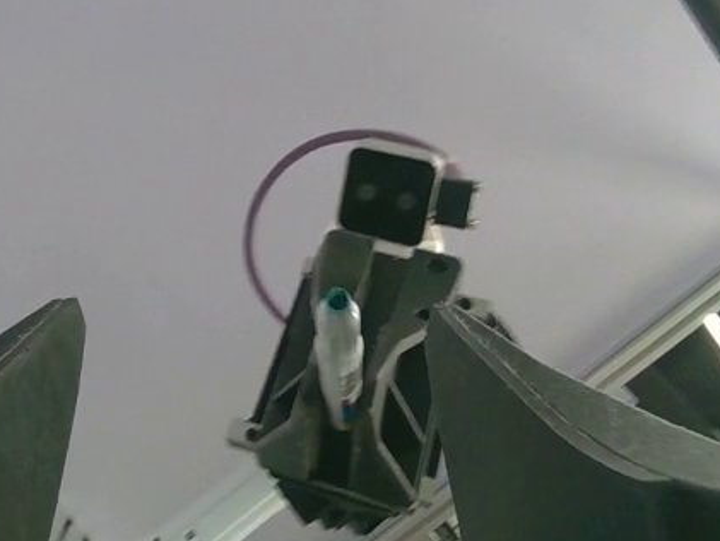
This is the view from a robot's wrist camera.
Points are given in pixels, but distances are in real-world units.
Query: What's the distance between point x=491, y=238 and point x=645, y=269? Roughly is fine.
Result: 19 centimeters
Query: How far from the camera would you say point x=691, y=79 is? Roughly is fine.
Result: 90 centimeters
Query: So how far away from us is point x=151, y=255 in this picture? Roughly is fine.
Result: 82 centimeters
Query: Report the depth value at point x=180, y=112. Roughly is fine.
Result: 81 centimeters
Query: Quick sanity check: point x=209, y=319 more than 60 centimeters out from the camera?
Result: yes
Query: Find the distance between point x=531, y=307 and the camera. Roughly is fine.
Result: 90 centimeters
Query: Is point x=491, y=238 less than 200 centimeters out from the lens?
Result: yes
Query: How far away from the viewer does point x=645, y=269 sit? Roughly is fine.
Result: 92 centimeters
